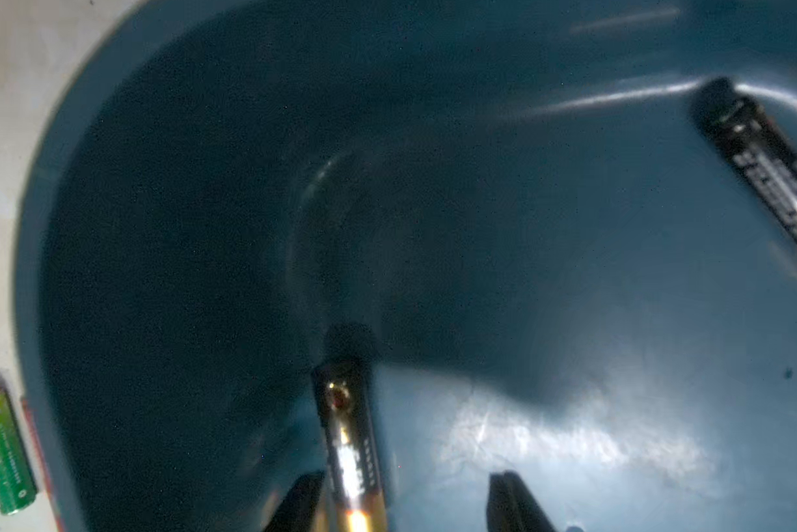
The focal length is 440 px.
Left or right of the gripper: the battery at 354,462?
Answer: Left.
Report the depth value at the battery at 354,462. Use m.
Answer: 0.119 m.
